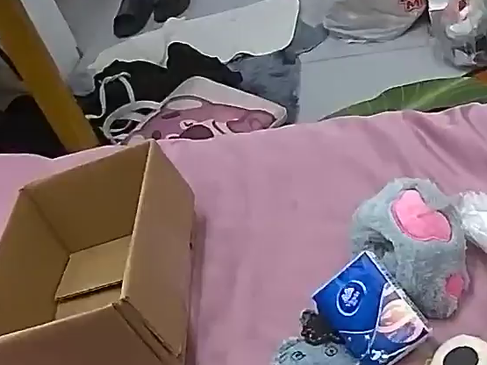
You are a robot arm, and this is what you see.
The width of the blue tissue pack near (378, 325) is 0.069m.
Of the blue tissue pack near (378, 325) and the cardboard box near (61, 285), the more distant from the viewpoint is the cardboard box.
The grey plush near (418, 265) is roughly 0.091m across.
